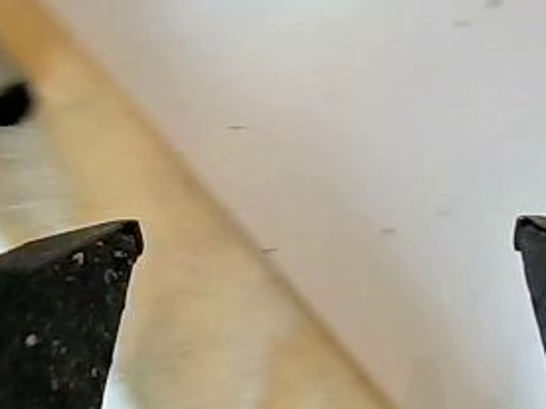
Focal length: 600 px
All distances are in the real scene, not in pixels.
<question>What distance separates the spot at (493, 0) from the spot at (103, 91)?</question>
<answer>Around 0.100 m, point to point.</answer>
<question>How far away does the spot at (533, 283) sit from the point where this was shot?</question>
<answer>0.091 m.</answer>
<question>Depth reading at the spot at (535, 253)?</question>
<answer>Looks like 0.090 m.</answer>
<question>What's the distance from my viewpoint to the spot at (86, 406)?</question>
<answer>0.084 m from the camera.</answer>
